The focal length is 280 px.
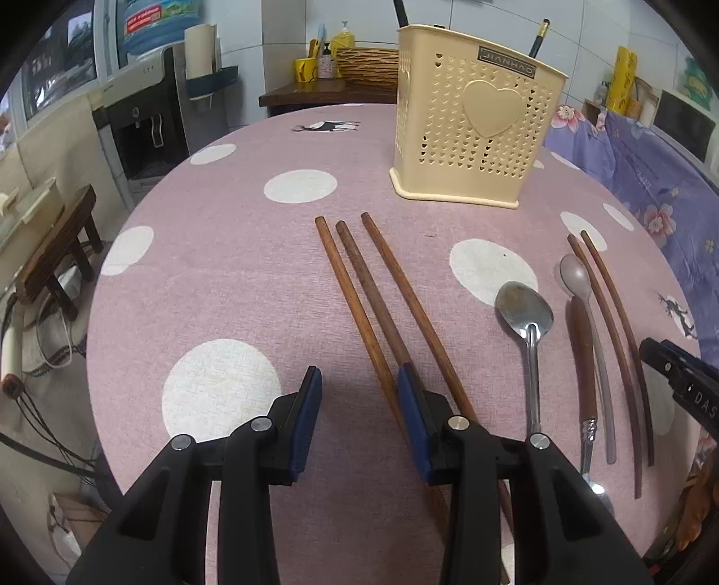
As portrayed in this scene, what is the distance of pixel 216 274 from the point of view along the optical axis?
17.3 centimetres

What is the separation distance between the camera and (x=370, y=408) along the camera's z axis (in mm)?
124

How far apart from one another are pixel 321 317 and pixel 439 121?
0.17 metres

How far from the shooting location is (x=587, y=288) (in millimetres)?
169

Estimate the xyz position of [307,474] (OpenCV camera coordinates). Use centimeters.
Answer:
(-2.3, 7.6, 10.3)

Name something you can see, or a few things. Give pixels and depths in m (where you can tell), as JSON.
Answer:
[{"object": "translucent spoon", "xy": [574, 274], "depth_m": 0.171}, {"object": "water dispenser", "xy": [144, 117]}, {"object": "wooden stool", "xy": [54, 243]}, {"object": "metal spoon", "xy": [525, 310], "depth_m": 0.147}, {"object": "cream perforated utensil holder", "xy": [476, 134], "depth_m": 0.183}, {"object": "pink dotted table", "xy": [224, 269], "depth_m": 0.176}]

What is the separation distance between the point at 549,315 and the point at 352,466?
0.14 meters

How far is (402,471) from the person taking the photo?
0.346 feet

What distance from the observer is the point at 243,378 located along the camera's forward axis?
130mm

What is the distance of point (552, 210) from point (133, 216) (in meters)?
0.49

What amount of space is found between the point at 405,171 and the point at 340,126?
9.40 inches

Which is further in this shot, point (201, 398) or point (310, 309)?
point (310, 309)

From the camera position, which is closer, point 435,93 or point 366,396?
point 366,396

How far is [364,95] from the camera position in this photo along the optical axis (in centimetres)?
61.9

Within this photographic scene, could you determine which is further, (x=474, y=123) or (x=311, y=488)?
(x=474, y=123)

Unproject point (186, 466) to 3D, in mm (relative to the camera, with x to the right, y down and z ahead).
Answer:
(-46, 43, 52)

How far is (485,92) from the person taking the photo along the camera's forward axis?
14.9 centimetres

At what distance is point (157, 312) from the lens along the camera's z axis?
0.15m
